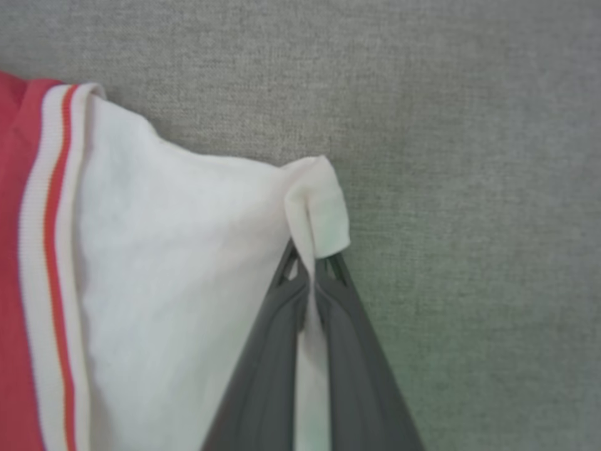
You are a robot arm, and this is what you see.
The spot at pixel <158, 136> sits 10.2 centimeters from the camera.
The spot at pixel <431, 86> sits 10.6 centimeters from the camera.
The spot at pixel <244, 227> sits 9.8 centimeters from the camera.
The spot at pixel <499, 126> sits 10.6 centimeters from the camera.
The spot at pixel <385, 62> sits 10.5 centimeters from the camera.
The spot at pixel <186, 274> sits 9.8 centimeters from the camera.
